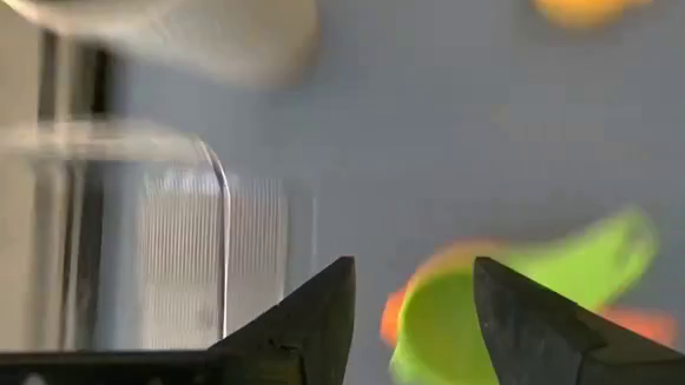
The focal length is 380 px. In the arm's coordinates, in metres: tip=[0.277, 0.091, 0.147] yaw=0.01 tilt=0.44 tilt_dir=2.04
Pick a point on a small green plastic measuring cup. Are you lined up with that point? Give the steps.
Small green plastic measuring cup: pixel (454, 337)
Where the gripper would land: (442, 244)
Gap right in the picture ≈ 0.009 m
Gap up in the picture ≈ -0.049 m
Picture right, in the arm's axes = (cos(yaw), sin(yaw)) = (cos(0.01), sin(0.01)) = (1.000, 0.010)
Picture up, in the arm's axes = (-sin(yaw), cos(yaw)) = (-0.010, 1.000)
Move = gap right × picture right + gap up × picture up = 0.009 × (1.000, 0.010) + (-0.049) × (-0.010, 1.000) = (0.009, -0.049) m
Target = tip + move = (0.277, 0.091) + (0.009, -0.049) = (0.286, 0.042) m
Length of the move = √(0.009² + (-0.049)²) = 0.050 m
Lined up (within 0.02 m)? 0.050 ≥ 0.02, so no
